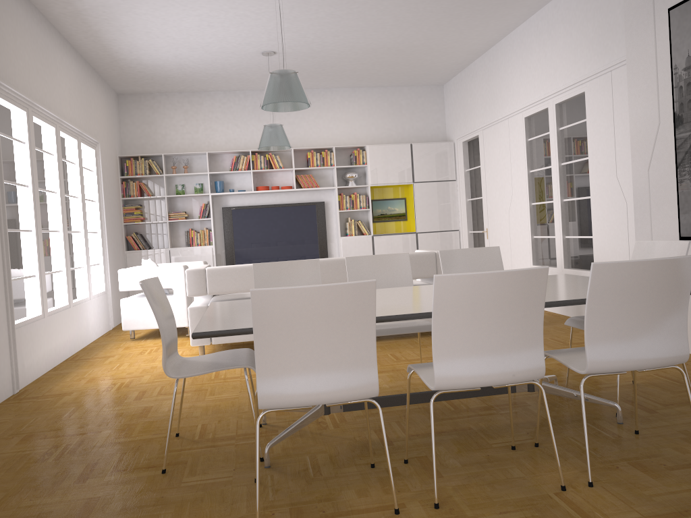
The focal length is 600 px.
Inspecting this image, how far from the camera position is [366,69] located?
892cm

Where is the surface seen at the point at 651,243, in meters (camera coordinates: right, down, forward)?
(1.90, -0.02, 3.71)

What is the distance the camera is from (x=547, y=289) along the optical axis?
3325 mm

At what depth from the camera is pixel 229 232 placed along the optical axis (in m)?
9.60

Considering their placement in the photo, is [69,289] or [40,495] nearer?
[40,495]

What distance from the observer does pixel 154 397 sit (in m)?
4.33

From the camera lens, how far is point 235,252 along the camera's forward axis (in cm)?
963

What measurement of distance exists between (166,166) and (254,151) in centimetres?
141

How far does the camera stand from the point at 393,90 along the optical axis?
33.3ft

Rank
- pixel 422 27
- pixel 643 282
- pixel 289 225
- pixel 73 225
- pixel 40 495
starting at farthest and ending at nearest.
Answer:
pixel 289 225
pixel 422 27
pixel 73 225
pixel 40 495
pixel 643 282

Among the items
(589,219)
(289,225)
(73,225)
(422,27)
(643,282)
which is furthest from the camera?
(289,225)

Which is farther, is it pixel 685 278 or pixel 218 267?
pixel 218 267

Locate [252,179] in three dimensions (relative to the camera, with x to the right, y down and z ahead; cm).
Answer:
(-148, -105, 944)

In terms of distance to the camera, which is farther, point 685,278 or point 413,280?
point 413,280

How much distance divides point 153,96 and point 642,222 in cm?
748

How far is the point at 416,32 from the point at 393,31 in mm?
300

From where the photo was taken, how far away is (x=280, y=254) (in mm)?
9739

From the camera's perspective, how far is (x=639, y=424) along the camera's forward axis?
3148mm

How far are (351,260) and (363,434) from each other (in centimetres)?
141

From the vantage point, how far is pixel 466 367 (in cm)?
238

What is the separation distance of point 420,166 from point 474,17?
10.4 ft

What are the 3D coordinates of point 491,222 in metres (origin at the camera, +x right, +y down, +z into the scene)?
(2.11, -0.34, 8.65)

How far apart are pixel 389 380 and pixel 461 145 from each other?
19.8 ft
